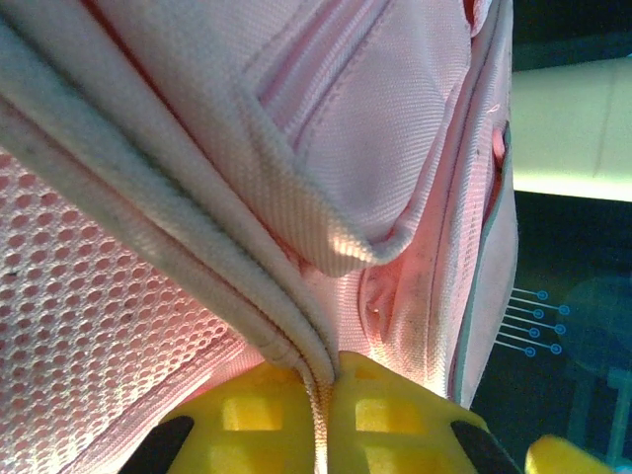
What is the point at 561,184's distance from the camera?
1.235 feet

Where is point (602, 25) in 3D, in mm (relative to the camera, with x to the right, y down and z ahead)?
(341, -251, 453)

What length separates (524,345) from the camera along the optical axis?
73.1 cm

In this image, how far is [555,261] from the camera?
744 millimetres

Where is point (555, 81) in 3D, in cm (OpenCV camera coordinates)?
(23.1, -15.0, 36.7)

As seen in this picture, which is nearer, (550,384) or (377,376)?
(377,376)

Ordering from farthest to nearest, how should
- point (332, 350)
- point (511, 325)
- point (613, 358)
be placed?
point (511, 325)
point (613, 358)
point (332, 350)

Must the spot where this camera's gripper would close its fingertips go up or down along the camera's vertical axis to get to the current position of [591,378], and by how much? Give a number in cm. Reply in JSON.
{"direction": "down", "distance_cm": 21.4}

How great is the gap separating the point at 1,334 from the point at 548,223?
2.876 feet

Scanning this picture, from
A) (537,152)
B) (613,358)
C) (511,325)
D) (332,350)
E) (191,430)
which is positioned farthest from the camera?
(511,325)

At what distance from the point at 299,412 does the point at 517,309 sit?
0.806m

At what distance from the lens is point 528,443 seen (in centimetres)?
68.2

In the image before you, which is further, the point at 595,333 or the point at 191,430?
the point at 595,333

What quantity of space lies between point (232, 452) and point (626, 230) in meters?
0.864

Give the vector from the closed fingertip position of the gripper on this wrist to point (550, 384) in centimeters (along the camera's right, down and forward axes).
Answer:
(42.5, 23.5, 59.7)

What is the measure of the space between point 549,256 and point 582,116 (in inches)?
18.80

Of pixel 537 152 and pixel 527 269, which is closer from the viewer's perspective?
pixel 537 152

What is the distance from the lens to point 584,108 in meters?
0.352

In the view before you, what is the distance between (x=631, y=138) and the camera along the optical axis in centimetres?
33.4

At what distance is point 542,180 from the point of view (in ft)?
1.268

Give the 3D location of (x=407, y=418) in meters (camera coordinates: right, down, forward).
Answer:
(0.016, 0.033, 0.069)

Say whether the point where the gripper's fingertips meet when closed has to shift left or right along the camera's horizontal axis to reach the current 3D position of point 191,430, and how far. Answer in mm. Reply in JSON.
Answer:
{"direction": "left", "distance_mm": 21}

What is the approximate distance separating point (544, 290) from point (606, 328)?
0.113 m

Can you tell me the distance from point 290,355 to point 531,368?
788 millimetres

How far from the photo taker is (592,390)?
658 mm

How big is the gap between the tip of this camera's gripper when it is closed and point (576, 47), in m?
0.590

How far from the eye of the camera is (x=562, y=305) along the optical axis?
2.352ft
